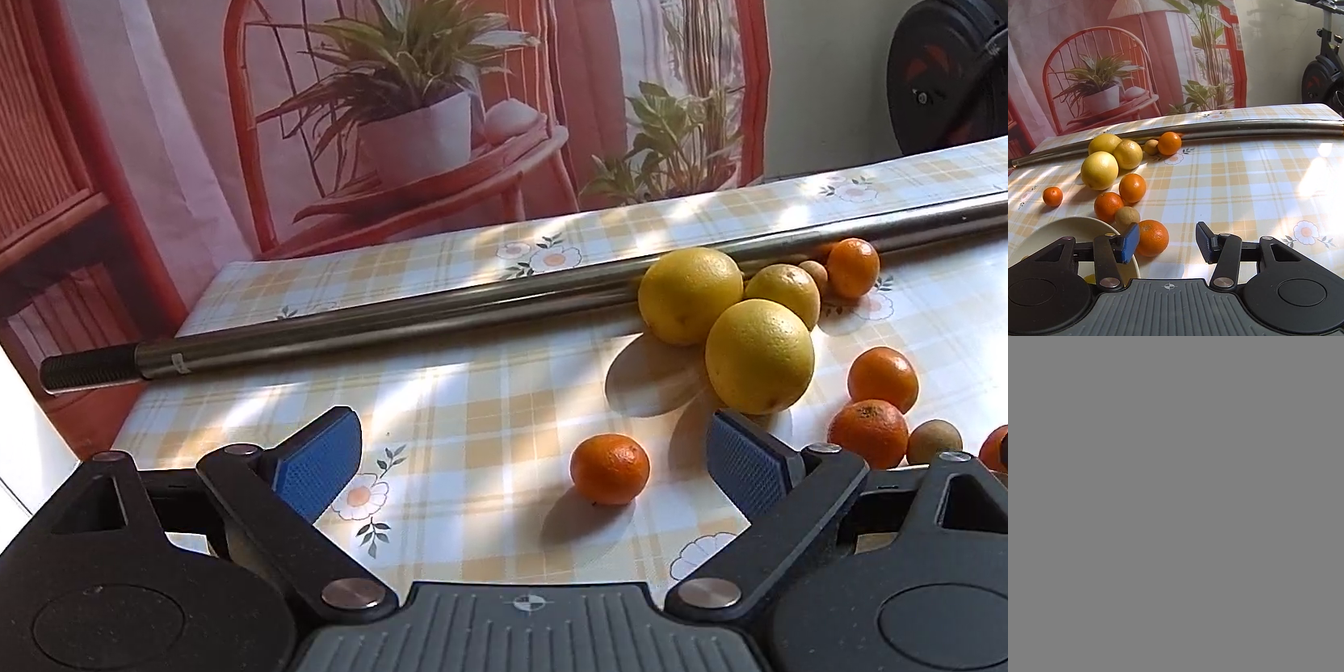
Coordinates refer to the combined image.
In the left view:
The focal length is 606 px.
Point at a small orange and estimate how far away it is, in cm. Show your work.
Position in the image: (609, 468)
Opposite edges: (569, 470), (650, 470)
Apparent size = 650 - 569 = 81 px
Actual size ≈ 3.5 cm
Depth = focal length · actual size / apparent size = 606 · 3.5 / 81 = 26.2 cm
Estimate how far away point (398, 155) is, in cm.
63.7
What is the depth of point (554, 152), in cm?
77.7
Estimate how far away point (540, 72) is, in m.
0.72
